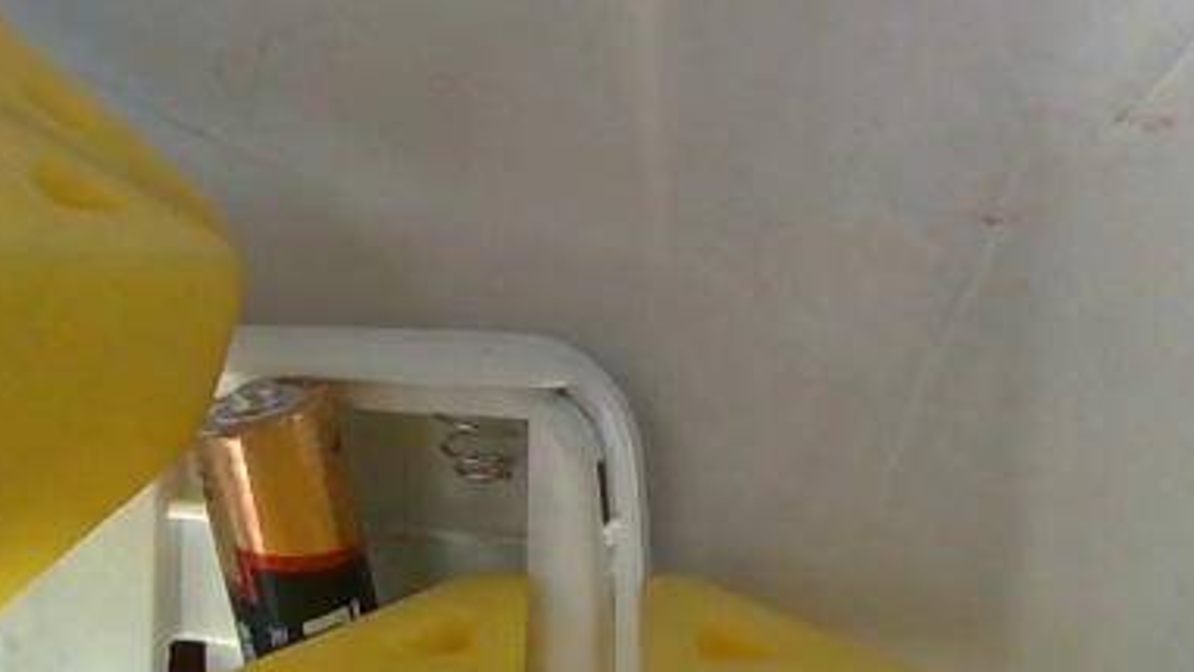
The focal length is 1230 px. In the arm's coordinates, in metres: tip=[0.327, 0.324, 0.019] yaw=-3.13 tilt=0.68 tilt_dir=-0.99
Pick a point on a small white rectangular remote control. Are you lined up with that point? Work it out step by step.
Small white rectangular remote control: pixel (611, 511)
Where the gripper would land, going straight down: (589, 635)
Offset right in the picture ~ 0.003 m
Offset up in the picture ~ 0.011 m
Picture right, in the arm's axes = (cos(yaw), sin(yaw)) = (cos(-3.13), sin(-3.13)) = (-1.000, -0.012)
Picture up, in the arm's axes = (-sin(yaw), cos(yaw)) = (0.012, -1.000)
Move = offset right * picture right + offset up * picture up = 0.003 * (-1.000, -0.012) + 0.011 * (0.012, -1.000) = (-0.003, -0.011) m
Goal = tip + move = (0.327, 0.324) + (-0.003, -0.011) = (0.324, 0.313) m
Length of the move = sqrt((-0.003)**2 + (-0.011)**2) = 0.011 m
Lined up (within 0.02 m)? 0.011 < 0.02, so yes
